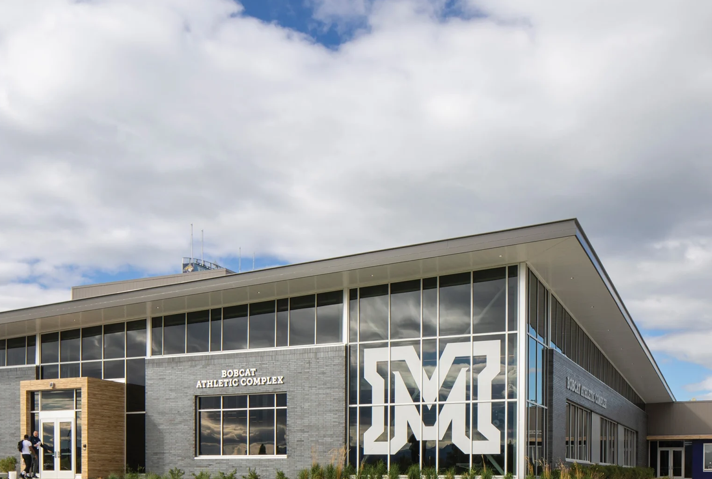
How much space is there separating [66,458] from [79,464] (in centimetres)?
78

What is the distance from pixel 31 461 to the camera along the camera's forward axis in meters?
33.1

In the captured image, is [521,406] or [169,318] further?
[169,318]

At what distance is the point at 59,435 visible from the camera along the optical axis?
34853 millimetres

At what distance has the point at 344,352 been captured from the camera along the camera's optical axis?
100 feet

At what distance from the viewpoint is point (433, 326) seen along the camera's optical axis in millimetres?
28750

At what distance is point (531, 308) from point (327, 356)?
7.58 meters

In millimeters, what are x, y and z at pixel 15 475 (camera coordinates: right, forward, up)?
(-12997, 34172, -9016)

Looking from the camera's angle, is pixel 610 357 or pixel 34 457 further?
pixel 610 357

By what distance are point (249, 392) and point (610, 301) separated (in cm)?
1425

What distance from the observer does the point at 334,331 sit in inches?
1231

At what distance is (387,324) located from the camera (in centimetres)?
2991

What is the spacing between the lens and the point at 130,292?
33.1 metres

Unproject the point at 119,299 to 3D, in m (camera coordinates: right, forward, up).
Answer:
(-8.99, 33.53, -2.30)

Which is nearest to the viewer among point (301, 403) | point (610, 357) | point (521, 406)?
point (521, 406)

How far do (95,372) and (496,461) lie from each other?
18.9 m

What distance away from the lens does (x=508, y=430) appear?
87.5ft

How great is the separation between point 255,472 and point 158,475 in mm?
4484

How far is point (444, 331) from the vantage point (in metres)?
28.5

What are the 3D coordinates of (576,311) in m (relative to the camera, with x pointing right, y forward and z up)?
(9.12, 35.56, -2.98)

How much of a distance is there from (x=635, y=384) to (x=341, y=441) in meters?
34.6

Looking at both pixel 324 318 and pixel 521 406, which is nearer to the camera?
pixel 521 406

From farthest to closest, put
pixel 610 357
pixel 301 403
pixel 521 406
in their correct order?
pixel 610 357
pixel 301 403
pixel 521 406
